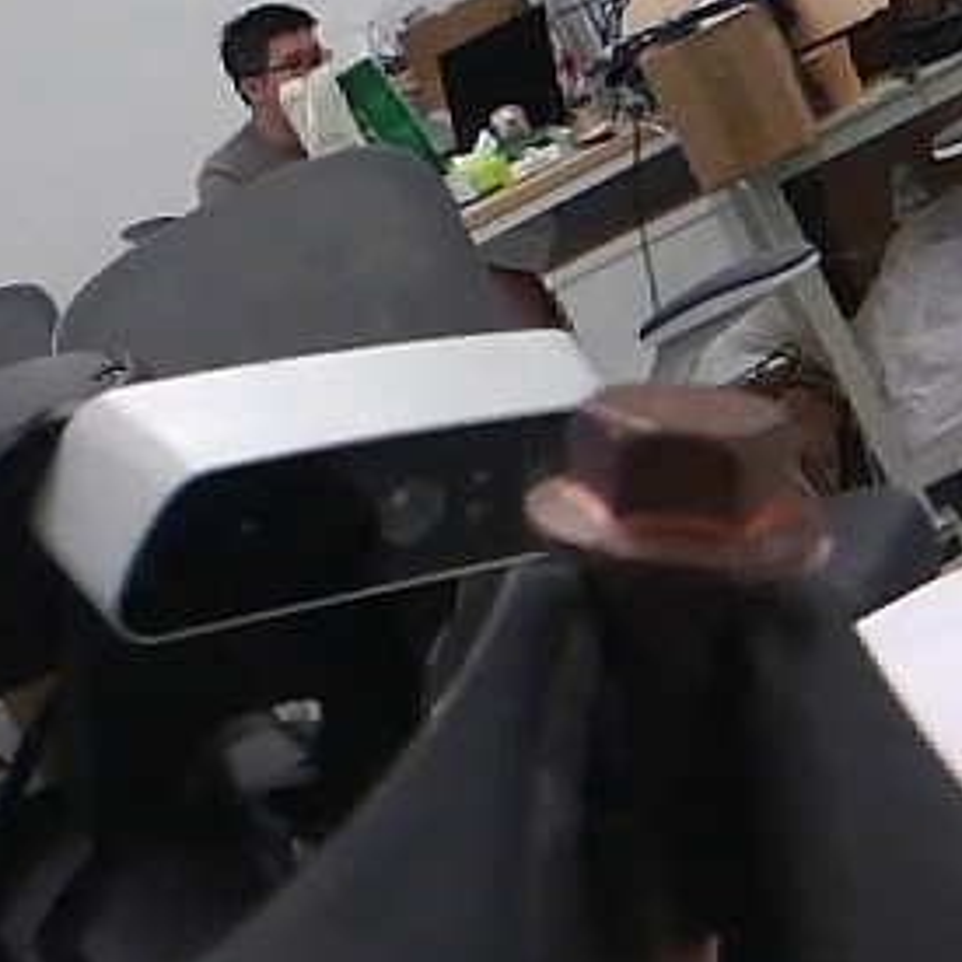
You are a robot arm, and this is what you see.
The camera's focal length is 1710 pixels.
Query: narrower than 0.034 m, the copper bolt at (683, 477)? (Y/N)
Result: Y
